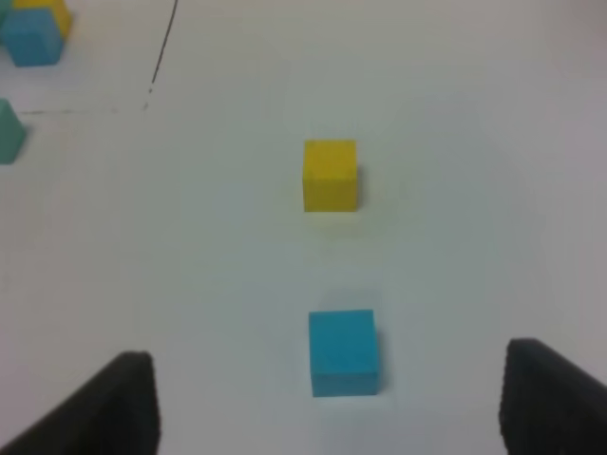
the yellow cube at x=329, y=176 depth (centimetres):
42.6
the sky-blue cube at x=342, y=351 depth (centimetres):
34.1
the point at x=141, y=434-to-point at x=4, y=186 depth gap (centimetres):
37.2
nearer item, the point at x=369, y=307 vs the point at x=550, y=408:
point at x=550, y=408
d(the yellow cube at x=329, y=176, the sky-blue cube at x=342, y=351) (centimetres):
14.0
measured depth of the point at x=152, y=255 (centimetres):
43.5
